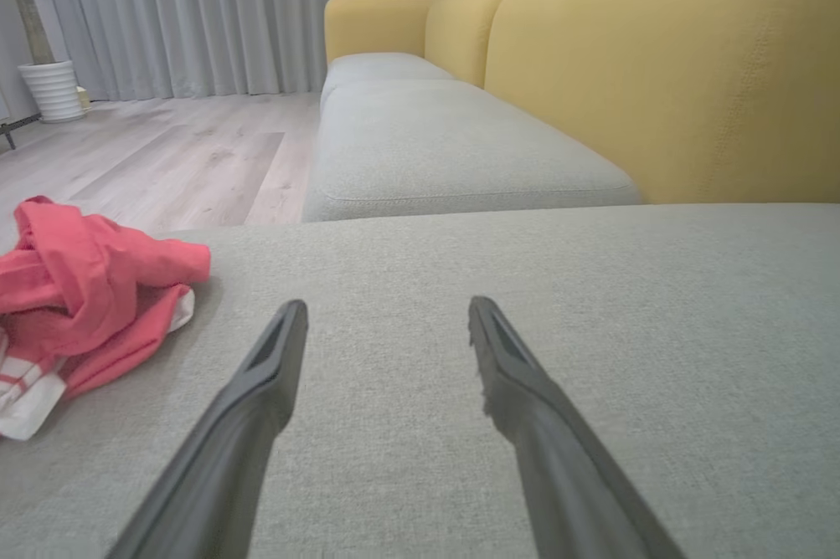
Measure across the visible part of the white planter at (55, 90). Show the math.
True size ≈ 27.5 cm
Endpoints: (34, 96), (76, 85)
Size in pixels = √((76 - 34)² + (96 - 85)²) = 43 px
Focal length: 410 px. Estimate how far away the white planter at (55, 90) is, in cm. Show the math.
Depth = focal length × true size / size in pixels = 410 × 27.5 / 43 = 262.2 cm
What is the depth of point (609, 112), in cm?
82.0
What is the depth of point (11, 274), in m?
0.212
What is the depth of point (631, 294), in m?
0.317
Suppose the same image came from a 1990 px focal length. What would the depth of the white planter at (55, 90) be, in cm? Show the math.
Depth = focal length × true size / size in pixels = 1990 × 27.5 / 43 = 1272.7 cm
